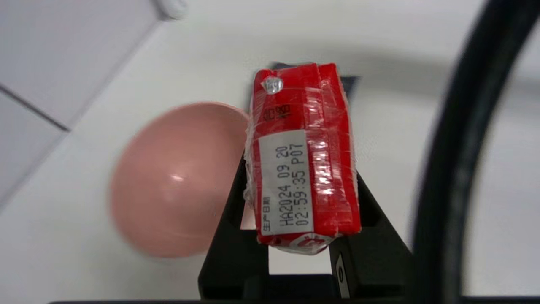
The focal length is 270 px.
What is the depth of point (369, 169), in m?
0.28
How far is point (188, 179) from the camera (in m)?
0.31
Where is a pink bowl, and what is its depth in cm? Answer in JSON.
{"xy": [173, 175], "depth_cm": 30.7}
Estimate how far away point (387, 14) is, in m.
0.38
